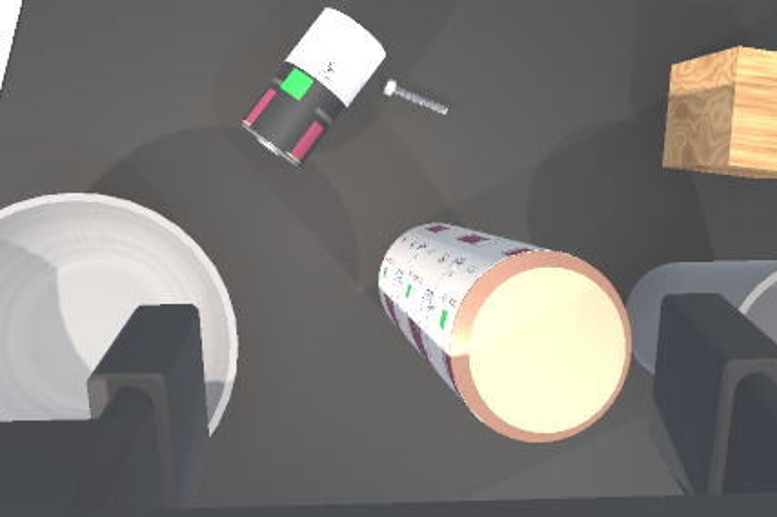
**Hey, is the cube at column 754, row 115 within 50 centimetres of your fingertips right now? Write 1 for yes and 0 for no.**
1

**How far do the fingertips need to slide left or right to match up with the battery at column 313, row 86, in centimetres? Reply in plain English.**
Roughly 3.0 centimetres left for the battery at column 313, row 86.

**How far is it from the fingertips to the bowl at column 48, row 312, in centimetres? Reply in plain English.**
Approximately 23.7 centimetres.

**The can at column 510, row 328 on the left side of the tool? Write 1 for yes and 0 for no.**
0

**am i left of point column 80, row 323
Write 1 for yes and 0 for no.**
0

